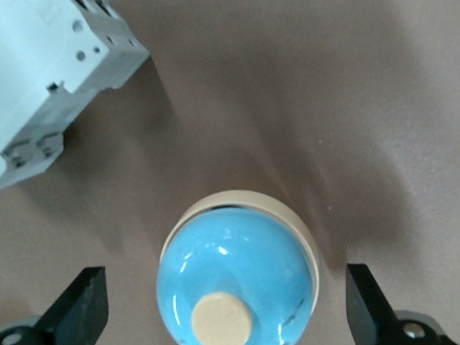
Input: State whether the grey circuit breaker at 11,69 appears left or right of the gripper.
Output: Hmm, left.
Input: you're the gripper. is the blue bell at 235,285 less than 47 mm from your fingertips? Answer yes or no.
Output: yes
